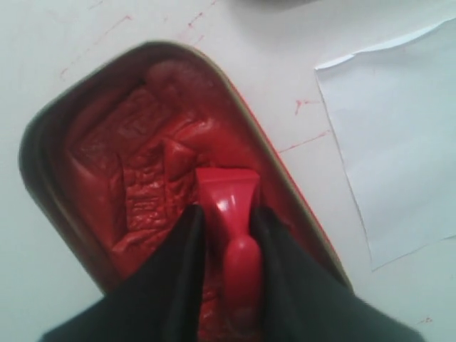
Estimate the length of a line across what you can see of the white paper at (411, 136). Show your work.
True size ≈ 11.4 cm
Edge pixels: (384, 43), (441, 239)
Size in the image = √((441 − 384)² + (239 − 43)²) = 204 px
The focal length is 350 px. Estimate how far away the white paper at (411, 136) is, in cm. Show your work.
Distance from the camera = focal length × true size ÷ size in the image = 350 × 11.4 ÷ 204 = 19.6 cm
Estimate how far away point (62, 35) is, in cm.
16.1
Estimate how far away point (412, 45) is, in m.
0.183
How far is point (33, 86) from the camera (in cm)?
16.2
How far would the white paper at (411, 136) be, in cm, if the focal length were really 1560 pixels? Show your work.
Distance from the camera = focal length × true size ÷ size in the image = 1560 × 11.4 ÷ 204 = 87.2 cm
